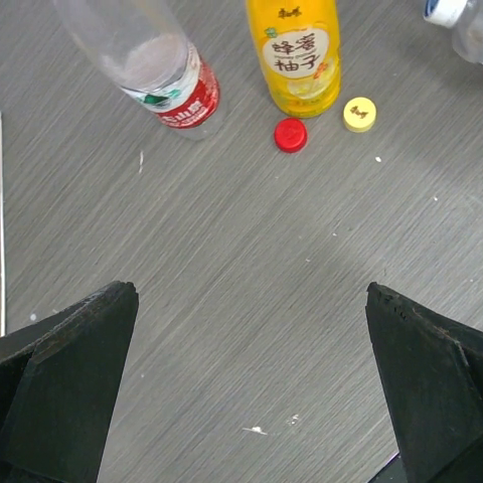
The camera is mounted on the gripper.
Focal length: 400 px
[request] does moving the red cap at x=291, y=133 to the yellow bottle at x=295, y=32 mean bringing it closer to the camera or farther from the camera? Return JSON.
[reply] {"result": "closer"}
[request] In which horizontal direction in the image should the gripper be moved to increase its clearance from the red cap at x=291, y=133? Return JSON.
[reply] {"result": "left"}
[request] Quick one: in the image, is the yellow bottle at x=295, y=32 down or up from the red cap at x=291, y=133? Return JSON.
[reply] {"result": "up"}
